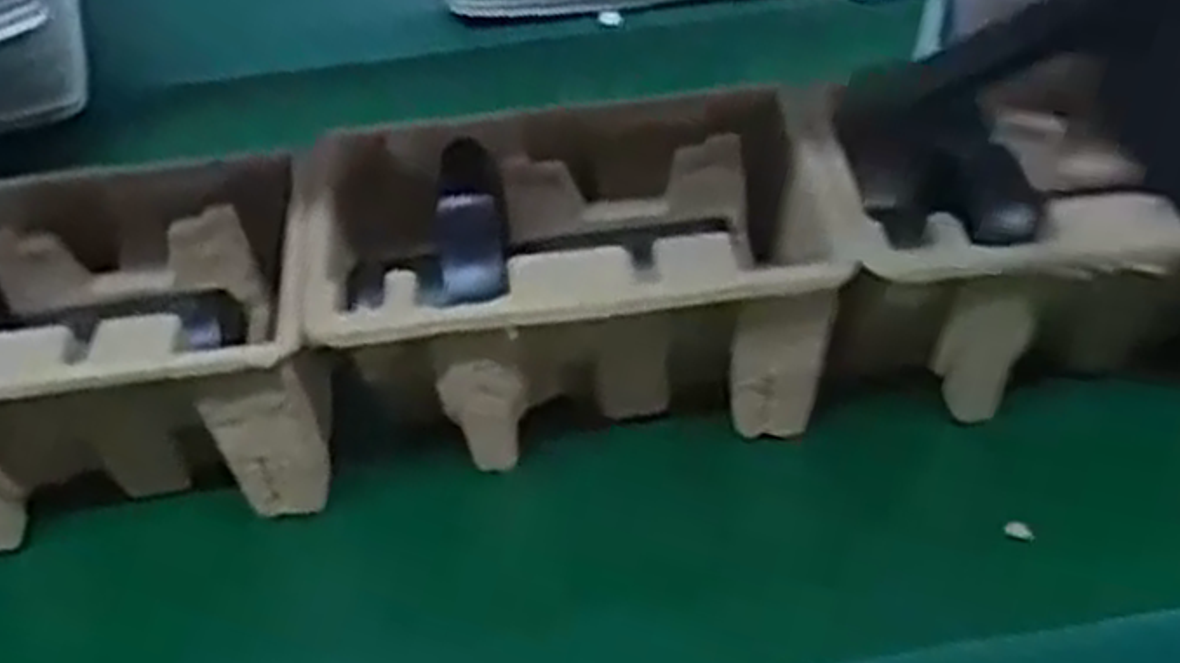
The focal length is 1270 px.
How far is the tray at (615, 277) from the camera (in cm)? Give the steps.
Edge pixels: (305, 320), (855, 258)
Actual span ~ 26.1 cm
Span in the image = sqrt((855 - 305)**2 + (320 - 258)**2) = 553 px
Distance = focal length * actual span / span in the image = 1270 * 26.1 / 553 = 59.9 cm
